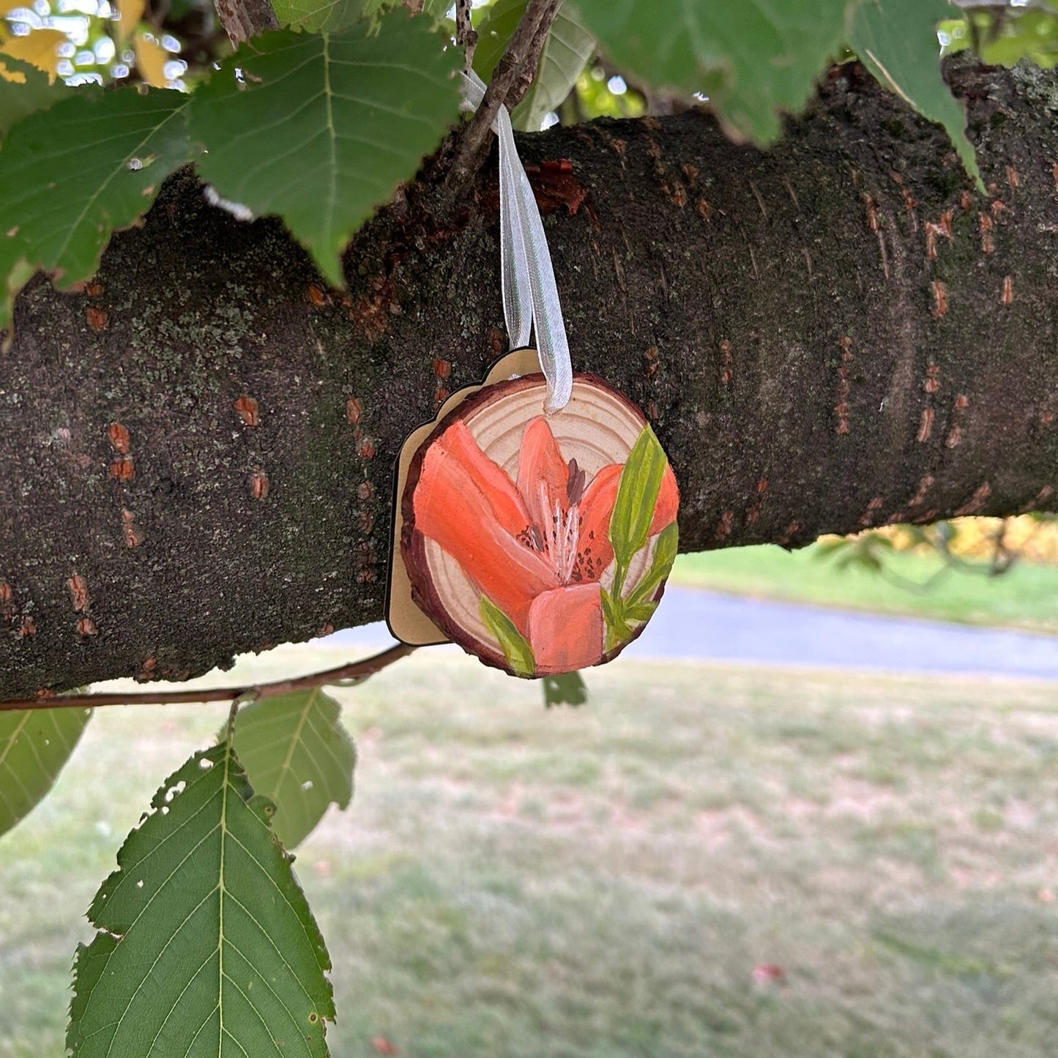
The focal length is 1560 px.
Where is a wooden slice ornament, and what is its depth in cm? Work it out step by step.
Position in the image: (534, 525)
Edges: (473, 652), (603, 382)
Apparent size = sqrt((603 - 473)^2 + (652 - 382)^2) = 300 px
Real size ≈ 8.6 cm
Depth = focal length * real size / apparent size = 1560 * 8.6 / 300 = 44.7 cm
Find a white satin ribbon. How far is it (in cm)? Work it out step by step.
Position in the image: (526, 261)
Edges: (472, 71), (558, 411)
Apparent size = sqrt((558 - 472)^2 + (411 - 71)^2) = 351 px
Real size ≈ 9.6 cm
Depth = focal length * real size / apparent size = 1560 * 9.6 / 351 = 42.7 cm
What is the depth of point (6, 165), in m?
0.334
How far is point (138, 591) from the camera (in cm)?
40.2
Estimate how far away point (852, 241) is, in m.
0.486
